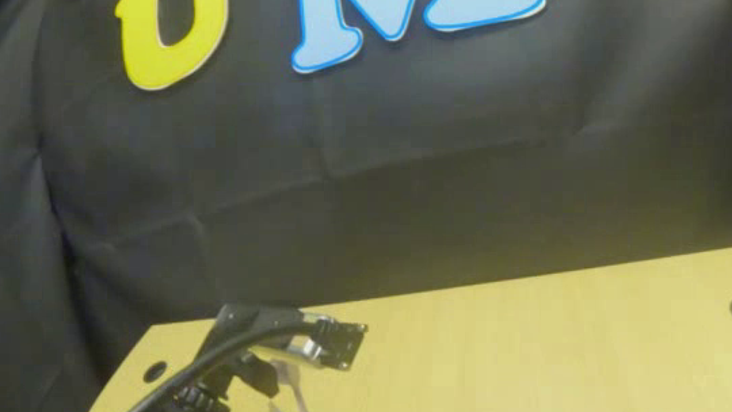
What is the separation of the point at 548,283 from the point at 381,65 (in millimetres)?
400

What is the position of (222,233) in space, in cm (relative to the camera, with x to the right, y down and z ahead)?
(-26.3, 4.2, 75.9)

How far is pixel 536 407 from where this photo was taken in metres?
0.32

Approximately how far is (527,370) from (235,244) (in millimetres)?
560

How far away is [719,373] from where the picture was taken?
258 mm

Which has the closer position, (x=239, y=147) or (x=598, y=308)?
(x=598, y=308)

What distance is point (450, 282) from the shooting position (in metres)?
0.63

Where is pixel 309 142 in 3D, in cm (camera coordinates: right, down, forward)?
(-8.9, -10.5, 64.5)

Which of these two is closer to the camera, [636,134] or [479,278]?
[636,134]

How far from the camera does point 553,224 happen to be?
0.54m

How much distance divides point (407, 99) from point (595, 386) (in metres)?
0.45

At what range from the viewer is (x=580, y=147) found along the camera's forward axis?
49.1cm

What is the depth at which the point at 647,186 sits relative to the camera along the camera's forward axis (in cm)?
46.9

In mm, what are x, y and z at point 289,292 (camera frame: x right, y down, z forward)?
(-141, 159, 750)

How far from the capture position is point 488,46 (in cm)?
50.2

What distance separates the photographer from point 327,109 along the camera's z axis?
0.62m

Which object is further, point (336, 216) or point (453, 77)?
point (336, 216)

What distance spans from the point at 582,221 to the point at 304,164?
0.41 meters

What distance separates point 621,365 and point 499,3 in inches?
19.47

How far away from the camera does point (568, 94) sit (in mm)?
477

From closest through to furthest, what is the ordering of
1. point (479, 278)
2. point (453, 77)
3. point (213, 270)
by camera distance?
point (453, 77), point (479, 278), point (213, 270)

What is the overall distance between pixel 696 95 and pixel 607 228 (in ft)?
0.77

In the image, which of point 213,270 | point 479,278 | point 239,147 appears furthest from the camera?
point 213,270
